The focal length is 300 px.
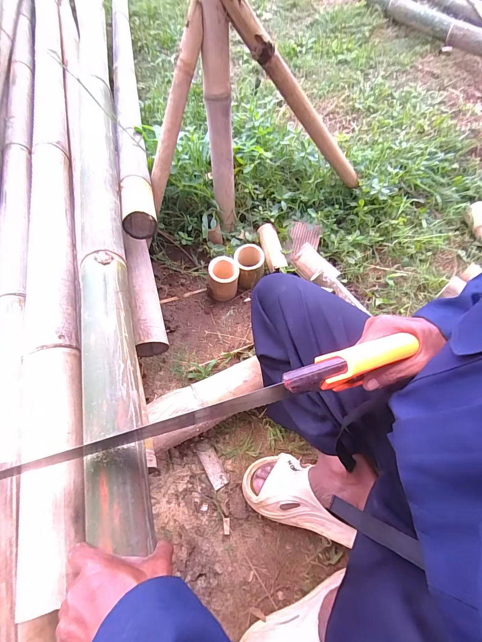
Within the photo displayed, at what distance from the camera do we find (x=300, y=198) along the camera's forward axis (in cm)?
91.8

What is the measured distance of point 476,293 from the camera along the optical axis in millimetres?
324

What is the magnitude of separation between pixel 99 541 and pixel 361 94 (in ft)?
4.807

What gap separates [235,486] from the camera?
1.969 ft

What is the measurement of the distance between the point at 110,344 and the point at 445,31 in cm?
176.2

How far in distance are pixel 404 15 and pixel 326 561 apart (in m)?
2.013

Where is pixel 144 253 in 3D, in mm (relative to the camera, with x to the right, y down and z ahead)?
(-220, -154, 682)

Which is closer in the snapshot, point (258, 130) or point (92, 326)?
point (92, 326)

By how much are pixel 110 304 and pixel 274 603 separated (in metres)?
0.572

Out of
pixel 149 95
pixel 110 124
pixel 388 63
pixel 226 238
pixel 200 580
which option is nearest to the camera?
pixel 200 580

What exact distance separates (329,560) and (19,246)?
0.867 metres

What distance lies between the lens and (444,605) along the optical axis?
0.764ft

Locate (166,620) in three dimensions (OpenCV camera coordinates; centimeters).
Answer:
(-6.0, 24.3, 24.3)

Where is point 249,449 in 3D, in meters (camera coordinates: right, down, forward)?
(0.018, 0.274, 0.641)

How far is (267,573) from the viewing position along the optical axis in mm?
533

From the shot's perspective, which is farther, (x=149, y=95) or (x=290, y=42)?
(x=290, y=42)

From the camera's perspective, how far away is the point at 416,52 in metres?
1.229

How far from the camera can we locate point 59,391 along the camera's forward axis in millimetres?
434

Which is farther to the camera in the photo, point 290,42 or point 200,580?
point 290,42

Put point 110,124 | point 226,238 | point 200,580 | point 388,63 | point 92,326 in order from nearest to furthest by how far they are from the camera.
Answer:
point 92,326
point 200,580
point 110,124
point 226,238
point 388,63

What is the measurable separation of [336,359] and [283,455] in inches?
14.81

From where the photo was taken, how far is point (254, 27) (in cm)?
54.3

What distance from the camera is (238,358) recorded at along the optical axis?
735mm
